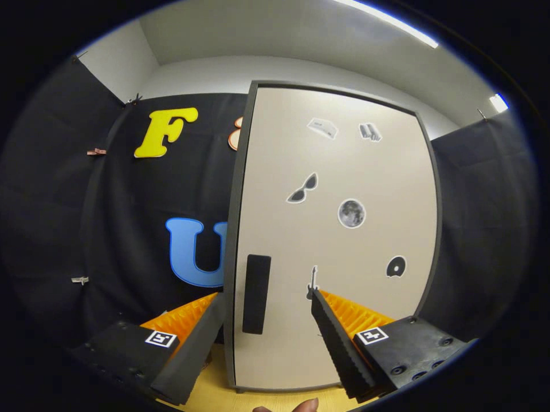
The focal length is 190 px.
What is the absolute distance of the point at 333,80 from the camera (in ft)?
3.802

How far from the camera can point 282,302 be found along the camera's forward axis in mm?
238

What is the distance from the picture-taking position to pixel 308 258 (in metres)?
0.248

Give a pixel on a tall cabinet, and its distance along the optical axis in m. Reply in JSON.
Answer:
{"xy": [338, 240], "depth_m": 0.253}

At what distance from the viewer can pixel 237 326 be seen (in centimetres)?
23.0

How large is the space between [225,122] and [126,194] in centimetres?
63.8

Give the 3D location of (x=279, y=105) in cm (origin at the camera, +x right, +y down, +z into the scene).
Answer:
(0.9, -20.3, 28.7)

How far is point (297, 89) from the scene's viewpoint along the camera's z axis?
0.296 meters

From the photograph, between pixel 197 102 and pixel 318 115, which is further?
pixel 197 102

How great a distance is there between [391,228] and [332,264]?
0.116m

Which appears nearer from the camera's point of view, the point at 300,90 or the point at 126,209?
the point at 300,90

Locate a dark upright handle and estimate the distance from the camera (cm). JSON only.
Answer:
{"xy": [256, 293], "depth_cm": 23.5}

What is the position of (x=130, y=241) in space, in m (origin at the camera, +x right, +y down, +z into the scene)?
(-0.678, 0.185, 0.677)

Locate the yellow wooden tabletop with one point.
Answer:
[217,389]

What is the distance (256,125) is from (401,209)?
28.4 centimetres

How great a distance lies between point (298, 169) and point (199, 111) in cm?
85.1

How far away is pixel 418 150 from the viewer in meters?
0.277

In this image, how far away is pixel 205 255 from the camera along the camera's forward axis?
702 mm

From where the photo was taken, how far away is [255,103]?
28.7cm
